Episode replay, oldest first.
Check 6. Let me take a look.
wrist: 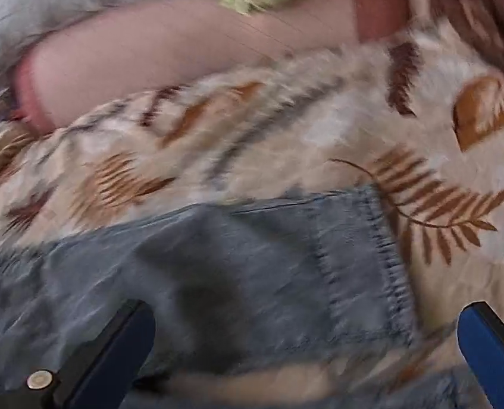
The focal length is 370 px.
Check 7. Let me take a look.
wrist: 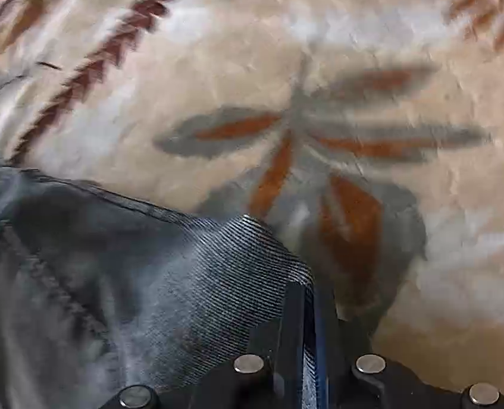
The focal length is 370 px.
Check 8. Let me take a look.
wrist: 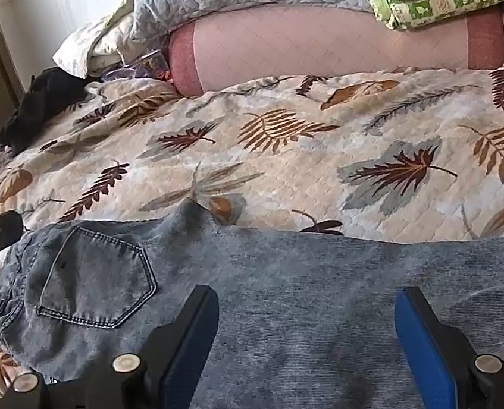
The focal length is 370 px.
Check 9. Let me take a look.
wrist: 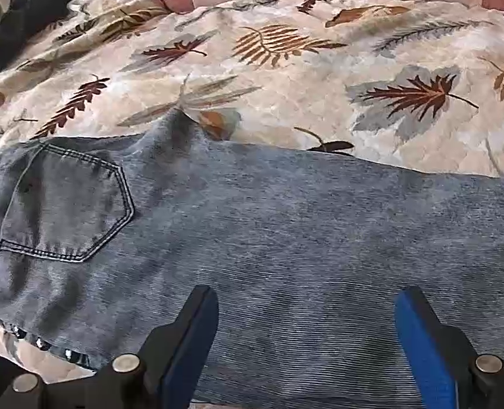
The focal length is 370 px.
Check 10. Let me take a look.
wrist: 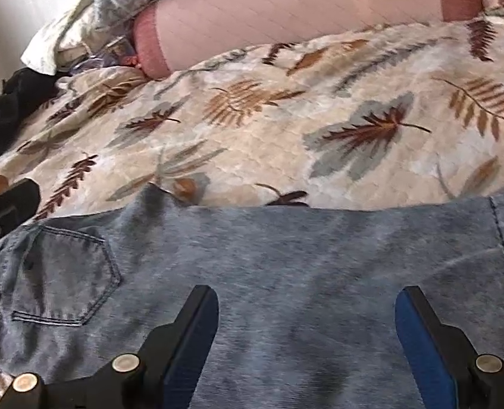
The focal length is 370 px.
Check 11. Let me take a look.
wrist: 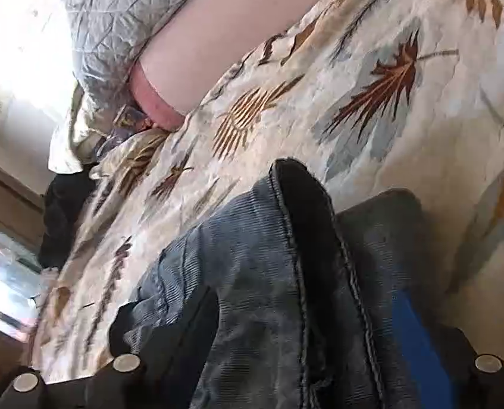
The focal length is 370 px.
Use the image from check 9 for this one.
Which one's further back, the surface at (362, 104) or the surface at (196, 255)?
The surface at (362, 104) is further away.
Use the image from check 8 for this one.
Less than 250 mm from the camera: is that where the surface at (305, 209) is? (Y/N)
N
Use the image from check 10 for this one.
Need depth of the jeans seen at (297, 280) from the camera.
Somewhere near 273 mm.
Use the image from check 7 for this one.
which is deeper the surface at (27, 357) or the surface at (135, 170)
Probably the surface at (135, 170).
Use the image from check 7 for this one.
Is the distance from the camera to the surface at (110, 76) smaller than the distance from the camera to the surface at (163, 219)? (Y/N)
N
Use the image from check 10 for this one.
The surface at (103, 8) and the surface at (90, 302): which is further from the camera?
The surface at (103, 8) lies farther out.
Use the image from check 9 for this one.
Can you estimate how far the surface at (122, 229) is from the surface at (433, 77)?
roughly 376 mm
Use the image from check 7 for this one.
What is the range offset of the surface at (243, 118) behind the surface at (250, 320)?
Looks like 74 mm.
